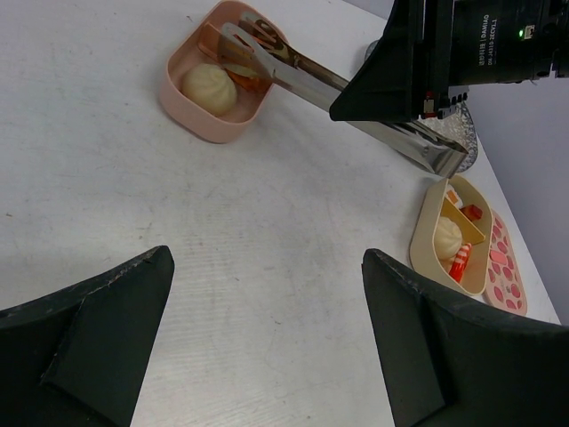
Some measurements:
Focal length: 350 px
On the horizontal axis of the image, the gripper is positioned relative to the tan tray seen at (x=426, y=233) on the left.
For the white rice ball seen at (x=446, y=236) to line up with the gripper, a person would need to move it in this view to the left.
